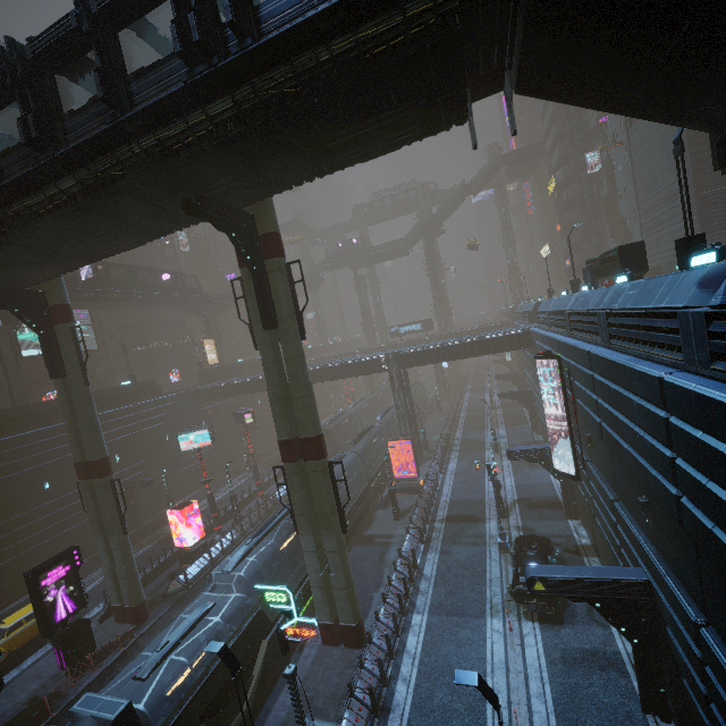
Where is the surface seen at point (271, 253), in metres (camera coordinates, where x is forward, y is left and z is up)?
(15.50, 3.90, 4.67)

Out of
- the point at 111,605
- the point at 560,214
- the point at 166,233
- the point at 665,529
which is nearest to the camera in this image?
the point at 665,529

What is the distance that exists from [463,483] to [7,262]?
32.2 meters

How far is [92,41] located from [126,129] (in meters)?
2.16

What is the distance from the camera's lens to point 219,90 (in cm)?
927

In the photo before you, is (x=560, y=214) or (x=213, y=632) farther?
(x=560, y=214)

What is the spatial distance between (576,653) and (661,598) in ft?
20.3

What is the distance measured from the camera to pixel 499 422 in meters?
46.3

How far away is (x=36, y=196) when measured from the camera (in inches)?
466

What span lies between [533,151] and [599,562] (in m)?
61.7

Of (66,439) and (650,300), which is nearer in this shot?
(650,300)

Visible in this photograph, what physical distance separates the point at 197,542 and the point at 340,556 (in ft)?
54.3

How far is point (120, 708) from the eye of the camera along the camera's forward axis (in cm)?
1066

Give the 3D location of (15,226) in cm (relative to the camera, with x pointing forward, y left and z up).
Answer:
(1264, 1211, 476)

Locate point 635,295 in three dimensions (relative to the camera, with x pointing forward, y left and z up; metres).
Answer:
(10.60, -7.97, 1.97)

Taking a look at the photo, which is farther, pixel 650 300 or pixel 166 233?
pixel 166 233

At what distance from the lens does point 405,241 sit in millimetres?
67000

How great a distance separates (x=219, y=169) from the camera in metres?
11.5

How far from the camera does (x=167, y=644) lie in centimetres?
1308

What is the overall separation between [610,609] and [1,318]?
4645 centimetres

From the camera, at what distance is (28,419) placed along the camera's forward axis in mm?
29922

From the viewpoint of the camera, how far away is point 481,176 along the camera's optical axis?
6244cm

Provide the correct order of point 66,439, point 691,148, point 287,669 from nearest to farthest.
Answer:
1. point 287,669
2. point 691,148
3. point 66,439
